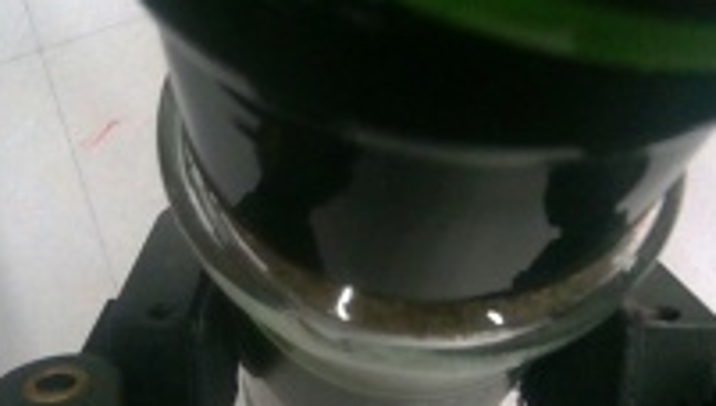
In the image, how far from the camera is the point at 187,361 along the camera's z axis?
76mm

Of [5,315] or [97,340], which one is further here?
[5,315]

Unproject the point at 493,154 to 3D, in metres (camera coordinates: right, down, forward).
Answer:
(0.008, -0.003, 0.049)

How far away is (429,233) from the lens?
0.058 metres

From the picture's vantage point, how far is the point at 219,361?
8.6 cm

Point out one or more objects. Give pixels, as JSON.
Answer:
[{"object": "glass jar", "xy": [393, 318]}]

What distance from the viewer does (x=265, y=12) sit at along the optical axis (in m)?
0.047

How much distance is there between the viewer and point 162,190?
22.0 cm

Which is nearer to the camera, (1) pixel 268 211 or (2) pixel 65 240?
(1) pixel 268 211

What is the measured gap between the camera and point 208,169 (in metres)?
0.066

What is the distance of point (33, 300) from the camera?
0.668 feet

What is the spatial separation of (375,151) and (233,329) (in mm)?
49

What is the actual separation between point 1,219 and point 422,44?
0.655ft

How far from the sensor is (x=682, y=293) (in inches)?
3.33

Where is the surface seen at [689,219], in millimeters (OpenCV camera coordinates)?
(91, 4, 220)
